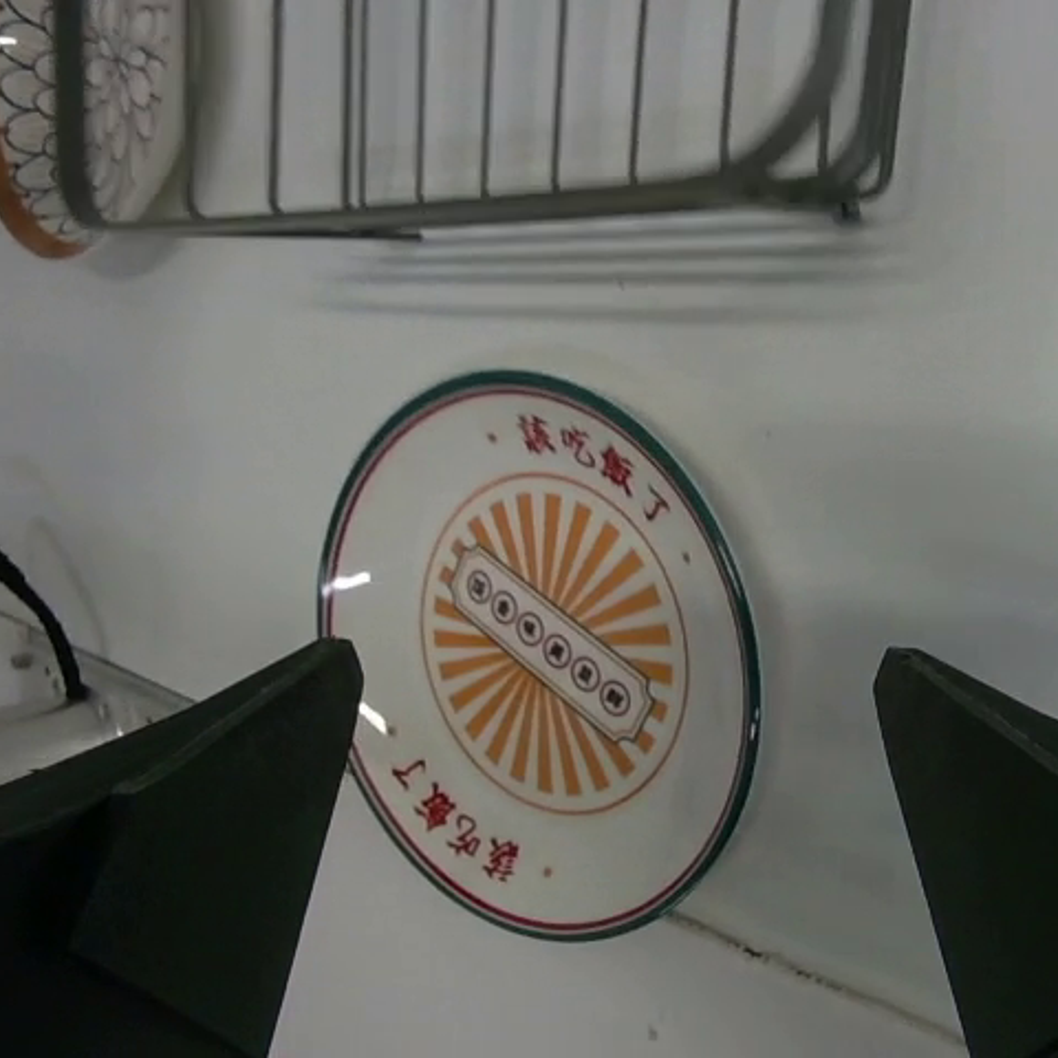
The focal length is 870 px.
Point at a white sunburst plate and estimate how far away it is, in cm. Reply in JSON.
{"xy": [532, 583], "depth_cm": 31.4}
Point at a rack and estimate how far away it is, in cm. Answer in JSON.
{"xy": [836, 122], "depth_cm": 24.0}
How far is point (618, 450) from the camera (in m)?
0.28
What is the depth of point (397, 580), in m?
0.35
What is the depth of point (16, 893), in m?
0.07
